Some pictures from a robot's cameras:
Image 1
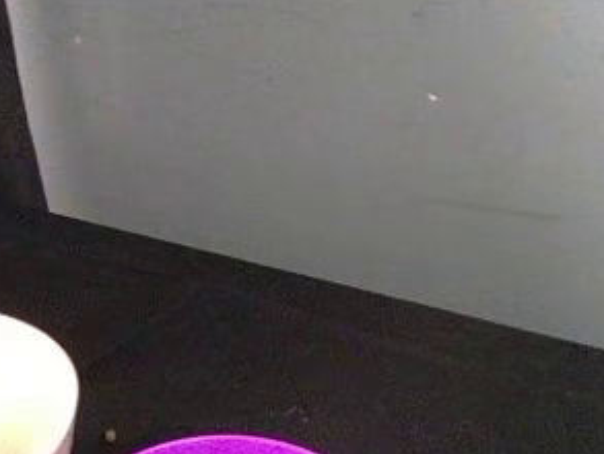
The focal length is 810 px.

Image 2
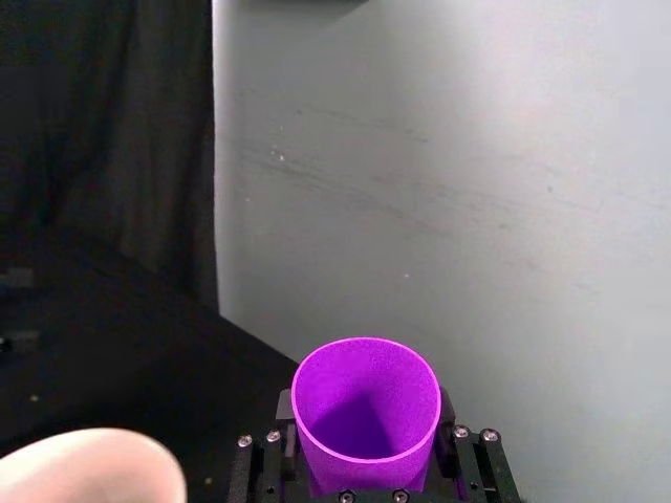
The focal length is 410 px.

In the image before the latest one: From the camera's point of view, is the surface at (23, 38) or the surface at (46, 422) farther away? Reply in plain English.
When the surface at (46, 422) and the surface at (23, 38) are compared by camera distance, the farther is the surface at (23, 38).
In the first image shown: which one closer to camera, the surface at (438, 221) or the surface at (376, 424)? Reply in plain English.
Between the surface at (438, 221) and the surface at (376, 424), the one that comes first in depth is the surface at (376, 424).
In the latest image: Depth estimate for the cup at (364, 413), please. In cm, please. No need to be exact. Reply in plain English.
Along the camera's viewing axis, the cup at (364, 413) is 17 cm out.
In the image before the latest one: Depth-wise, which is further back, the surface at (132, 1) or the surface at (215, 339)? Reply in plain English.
Between the surface at (132, 1) and the surface at (215, 339), the more distant from the lens is the surface at (132, 1).
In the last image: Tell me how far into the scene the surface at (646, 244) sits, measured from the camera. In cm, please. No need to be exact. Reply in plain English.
The z-distance from the camera to the surface at (646, 244) is 53 cm.
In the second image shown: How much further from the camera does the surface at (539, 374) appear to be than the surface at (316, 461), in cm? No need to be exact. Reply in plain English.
The surface at (539, 374) is farther from the camera than the surface at (316, 461) by 52 cm.
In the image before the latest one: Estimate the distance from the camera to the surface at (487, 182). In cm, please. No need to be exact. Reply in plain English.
The range from the camera to the surface at (487, 182) is 72 cm.
